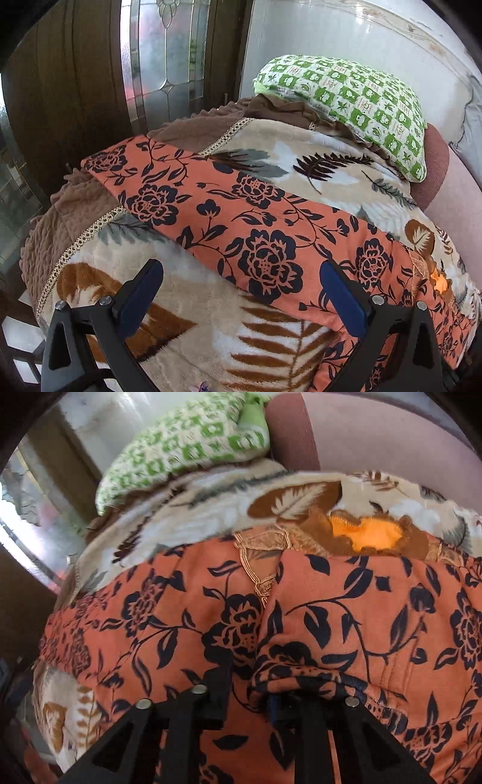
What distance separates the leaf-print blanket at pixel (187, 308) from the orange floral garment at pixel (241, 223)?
around 107 mm
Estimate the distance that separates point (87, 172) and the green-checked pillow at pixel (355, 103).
around 545 mm
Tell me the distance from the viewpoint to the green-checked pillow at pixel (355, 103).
around 311 mm
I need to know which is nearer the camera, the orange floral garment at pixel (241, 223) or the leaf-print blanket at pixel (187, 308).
the leaf-print blanket
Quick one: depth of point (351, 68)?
around 321 mm
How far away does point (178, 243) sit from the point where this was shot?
around 182 mm
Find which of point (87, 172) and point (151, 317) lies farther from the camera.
point (87, 172)
